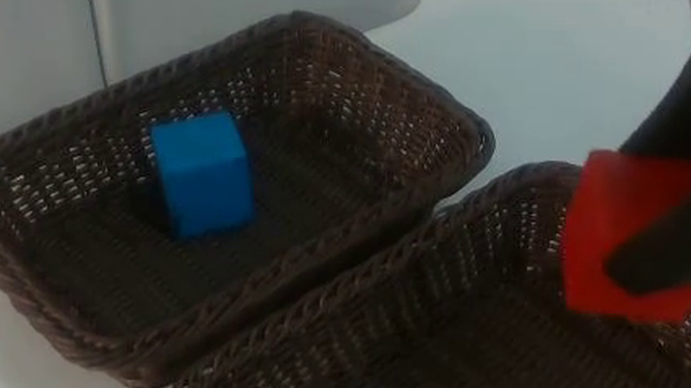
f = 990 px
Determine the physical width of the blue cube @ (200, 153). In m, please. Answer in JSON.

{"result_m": 0.051}

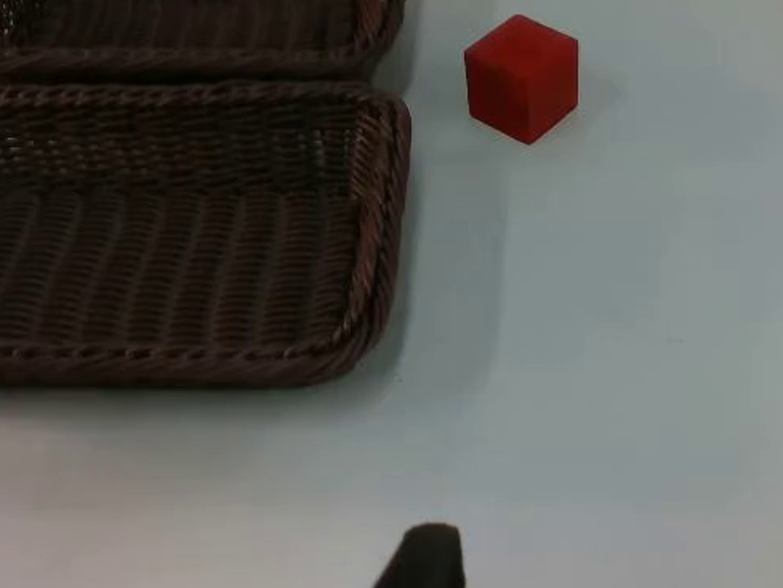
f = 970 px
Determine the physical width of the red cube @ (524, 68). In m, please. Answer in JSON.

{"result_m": 0.066}

